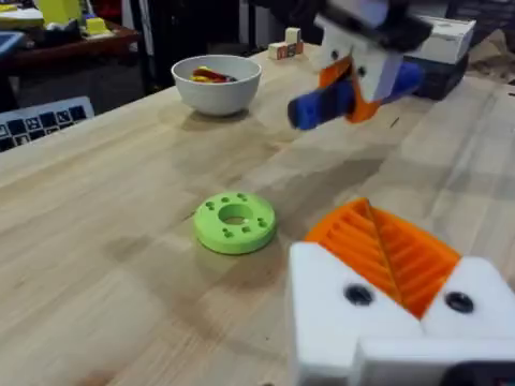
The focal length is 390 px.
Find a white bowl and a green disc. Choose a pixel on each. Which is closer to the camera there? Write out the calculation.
White bowl: pixel (216, 98), depth ≈ 62.0 cm
Green disc: pixel (235, 221), depth ≈ 44.4 cm
Comparison: 44.4 < 62.0
Answer: green disc
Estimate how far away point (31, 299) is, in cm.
35.3
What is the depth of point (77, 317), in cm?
34.0
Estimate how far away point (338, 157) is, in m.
0.58
